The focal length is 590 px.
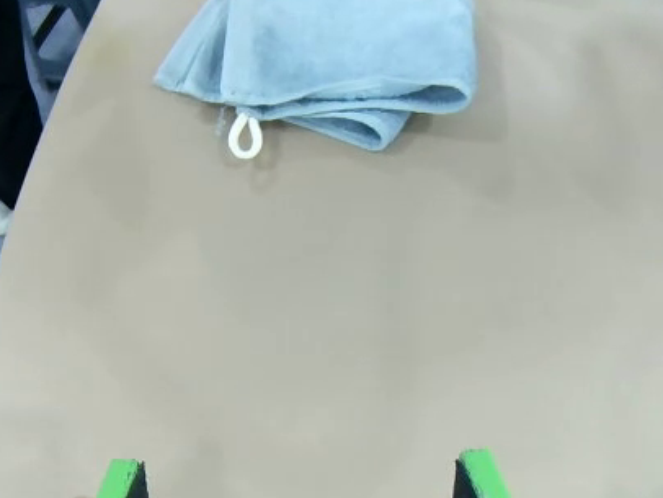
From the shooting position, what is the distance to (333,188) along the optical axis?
38.9 cm

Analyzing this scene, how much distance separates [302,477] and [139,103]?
11.17 inches

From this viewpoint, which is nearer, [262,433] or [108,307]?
[262,433]

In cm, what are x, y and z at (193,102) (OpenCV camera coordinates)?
(-9.8, -10.8, 41.5)

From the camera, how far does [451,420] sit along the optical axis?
13.12 inches

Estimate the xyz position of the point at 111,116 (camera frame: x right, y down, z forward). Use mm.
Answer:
(-158, -99, 407)

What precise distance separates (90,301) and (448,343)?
0.224 meters

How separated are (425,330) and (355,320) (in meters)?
0.043

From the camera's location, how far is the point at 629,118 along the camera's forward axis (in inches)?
16.95

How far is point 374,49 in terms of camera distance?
0.437m

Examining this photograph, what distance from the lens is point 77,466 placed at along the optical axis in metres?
0.311

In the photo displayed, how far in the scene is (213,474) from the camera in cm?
31.4

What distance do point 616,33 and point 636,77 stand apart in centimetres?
5.1

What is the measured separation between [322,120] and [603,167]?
0.209m

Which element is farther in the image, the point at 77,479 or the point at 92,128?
the point at 92,128

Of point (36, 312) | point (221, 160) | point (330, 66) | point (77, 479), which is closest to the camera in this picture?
point (77, 479)

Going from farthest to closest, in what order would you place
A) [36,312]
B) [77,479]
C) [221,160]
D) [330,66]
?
[330,66]
[221,160]
[36,312]
[77,479]

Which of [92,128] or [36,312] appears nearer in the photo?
[36,312]

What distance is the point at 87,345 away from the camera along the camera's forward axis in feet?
1.116

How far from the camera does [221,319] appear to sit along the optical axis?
1.151 ft

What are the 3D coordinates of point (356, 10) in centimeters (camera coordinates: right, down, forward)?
(2.2, -19.3, 45.3)

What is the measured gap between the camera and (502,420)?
334 mm
